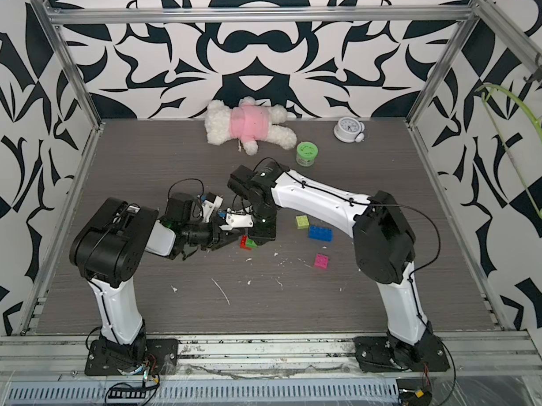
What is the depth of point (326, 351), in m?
0.77
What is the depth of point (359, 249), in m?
0.53
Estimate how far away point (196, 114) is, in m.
1.26
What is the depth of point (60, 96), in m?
1.06
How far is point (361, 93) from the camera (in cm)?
118.9
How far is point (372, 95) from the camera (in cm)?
119.7
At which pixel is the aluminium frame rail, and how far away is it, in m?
(269, 11), 0.948 m
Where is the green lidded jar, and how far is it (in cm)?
(306, 151), 108.2 cm
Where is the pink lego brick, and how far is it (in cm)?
(321, 262), 87.9 cm
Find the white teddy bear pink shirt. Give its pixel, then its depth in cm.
(252, 124), 109.7 cm
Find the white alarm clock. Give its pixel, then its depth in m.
(348, 128), 1.161 m
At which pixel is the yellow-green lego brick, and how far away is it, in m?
(302, 223), 0.956 m
